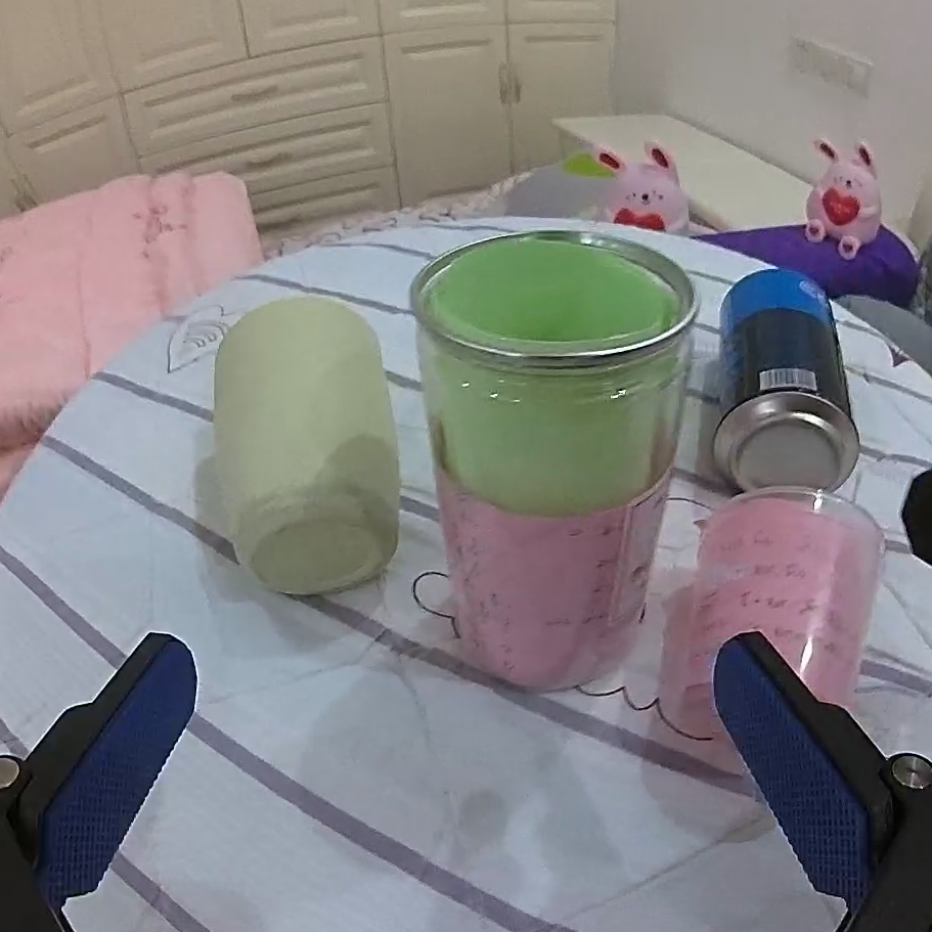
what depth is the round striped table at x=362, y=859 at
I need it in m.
around 0.164 metres
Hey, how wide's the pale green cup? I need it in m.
around 0.070 metres
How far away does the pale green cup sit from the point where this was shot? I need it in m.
around 0.215 metres
